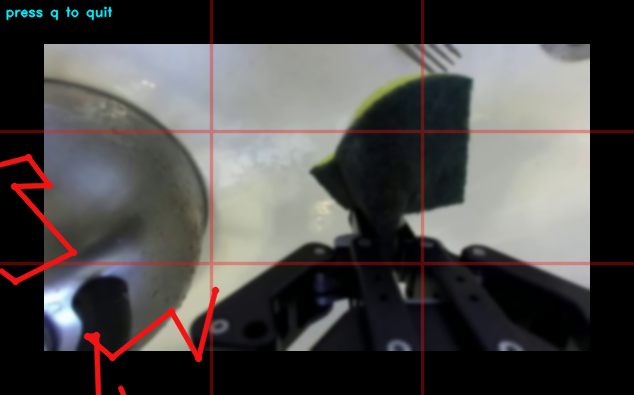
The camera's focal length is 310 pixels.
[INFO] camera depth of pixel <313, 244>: 12.3 cm
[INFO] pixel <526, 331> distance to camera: 7.4 cm
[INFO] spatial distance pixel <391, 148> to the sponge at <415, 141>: 0.9 cm
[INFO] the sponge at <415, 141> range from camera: 12.4 cm
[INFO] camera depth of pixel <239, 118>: 24.3 cm
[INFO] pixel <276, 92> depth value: 23.8 cm
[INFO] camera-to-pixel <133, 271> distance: 16.4 cm
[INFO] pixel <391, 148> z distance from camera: 12.5 cm
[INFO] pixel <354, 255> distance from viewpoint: 11.7 cm
